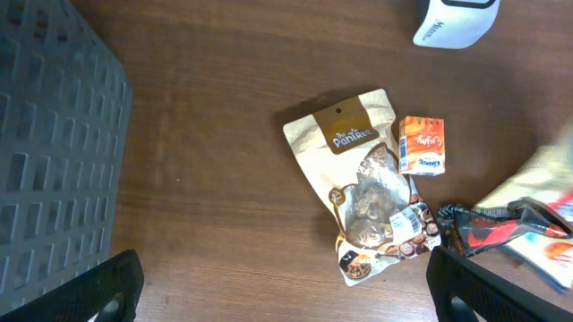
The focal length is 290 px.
[request] How would the gripper need to translate, in its own coordinates, for its tips to touch the dark grey basket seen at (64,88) in millimetres?
[reply] Left: 194mm, up: 19mm, forward: 183mm.
[request] Determine the left-right offset of the cookie pouch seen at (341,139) from the fingertips. Use millimetres.
[reply] Right: 69mm.
[request] What is the remaining forward travel for the fingers to reach the cookie pouch in millimetres?
[reply] 273mm.
